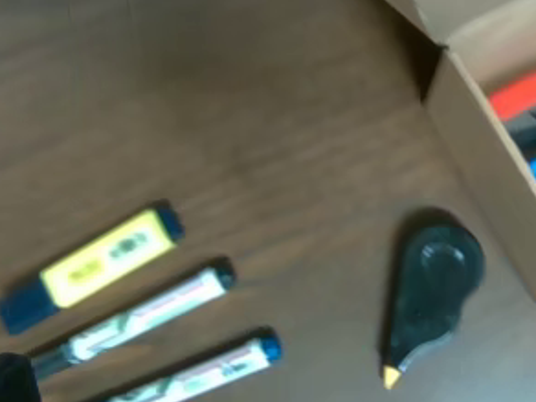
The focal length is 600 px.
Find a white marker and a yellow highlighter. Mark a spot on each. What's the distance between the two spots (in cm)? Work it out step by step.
White marker: pixel (129, 322), depth ≈ 34.0 cm
Yellow highlighter: pixel (92, 268), depth ≈ 34.5 cm
Gap across the image ≈ 3.7 cm
Depth gap = 34.5 - 34.0 = 0.5 cm
Distance = √(gap across the image² + depth gap²) = √(3.7² + 0.5²) = 3.7 cm
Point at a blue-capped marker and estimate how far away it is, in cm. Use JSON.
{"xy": [166, 384], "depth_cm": 33.3}
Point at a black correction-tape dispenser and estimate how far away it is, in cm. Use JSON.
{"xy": [432, 278], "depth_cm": 33.0}
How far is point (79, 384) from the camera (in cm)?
35.0
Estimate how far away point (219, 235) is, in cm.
35.7
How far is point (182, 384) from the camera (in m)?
0.332
